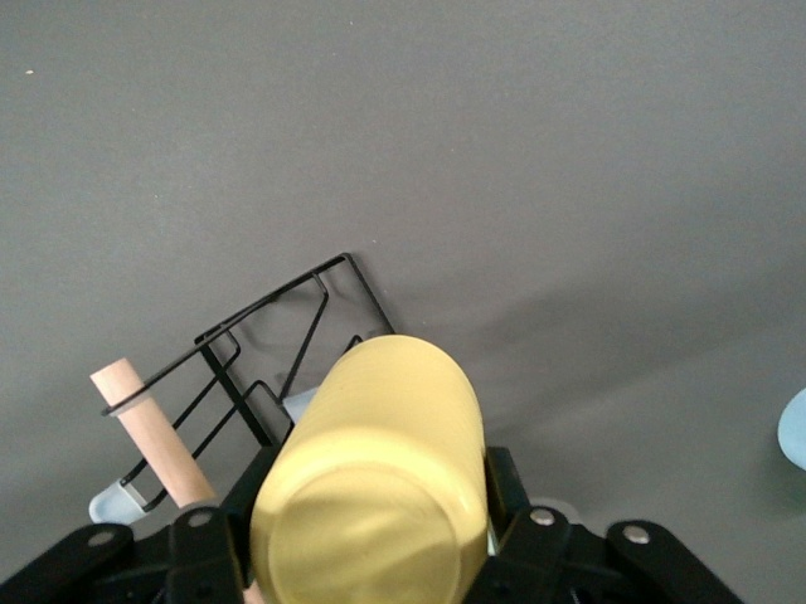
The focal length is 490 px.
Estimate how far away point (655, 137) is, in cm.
31.7
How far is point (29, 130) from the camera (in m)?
0.339
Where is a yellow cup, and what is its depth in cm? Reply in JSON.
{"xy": [370, 515], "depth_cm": 11.4}
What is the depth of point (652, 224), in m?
0.330
